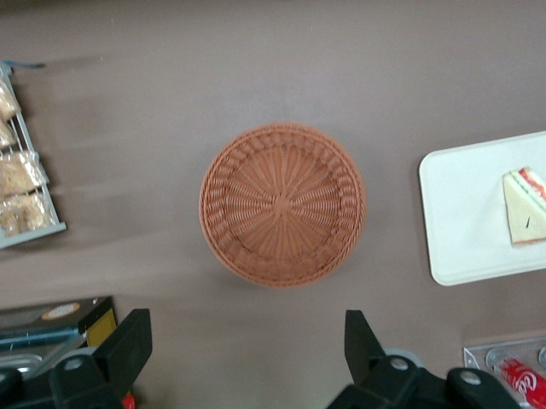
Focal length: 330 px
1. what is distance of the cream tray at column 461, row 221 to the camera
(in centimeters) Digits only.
64.3
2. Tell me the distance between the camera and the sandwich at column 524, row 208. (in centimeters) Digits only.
60.5
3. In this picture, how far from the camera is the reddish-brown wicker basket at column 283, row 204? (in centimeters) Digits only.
62.1
